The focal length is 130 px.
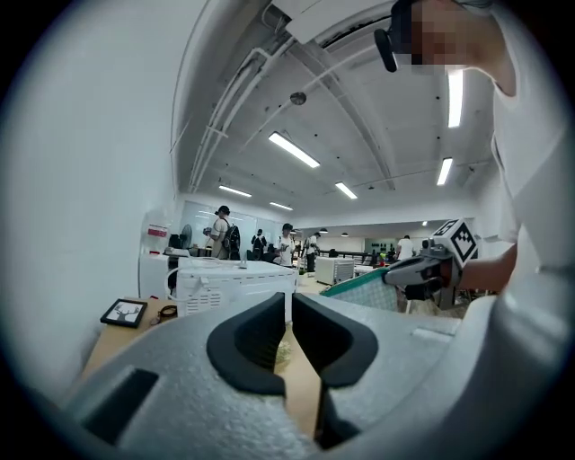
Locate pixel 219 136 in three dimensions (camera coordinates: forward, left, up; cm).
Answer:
(190.6, 115.3, 153.9)

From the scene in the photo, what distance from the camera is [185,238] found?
3840mm

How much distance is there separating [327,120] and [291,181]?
3100mm

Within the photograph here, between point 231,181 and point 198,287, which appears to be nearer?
point 198,287

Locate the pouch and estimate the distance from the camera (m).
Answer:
(364, 289), 0.216 m

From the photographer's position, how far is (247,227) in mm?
5745

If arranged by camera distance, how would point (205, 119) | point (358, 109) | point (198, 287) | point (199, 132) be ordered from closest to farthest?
point (198, 287) < point (358, 109) < point (205, 119) < point (199, 132)

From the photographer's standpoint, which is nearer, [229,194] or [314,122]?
[314,122]

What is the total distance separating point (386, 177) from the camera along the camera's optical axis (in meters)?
3.63

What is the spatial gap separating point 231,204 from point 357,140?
4.98m

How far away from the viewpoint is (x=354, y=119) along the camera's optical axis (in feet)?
6.56

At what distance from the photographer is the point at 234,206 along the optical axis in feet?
18.03

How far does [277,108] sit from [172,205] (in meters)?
3.63

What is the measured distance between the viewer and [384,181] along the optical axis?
4123 millimetres

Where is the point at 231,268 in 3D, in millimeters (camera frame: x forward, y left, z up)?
(452, 201, -148)

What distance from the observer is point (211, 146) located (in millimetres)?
2231

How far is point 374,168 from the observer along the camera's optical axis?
365.2cm

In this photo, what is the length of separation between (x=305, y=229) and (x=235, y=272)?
19.699 ft
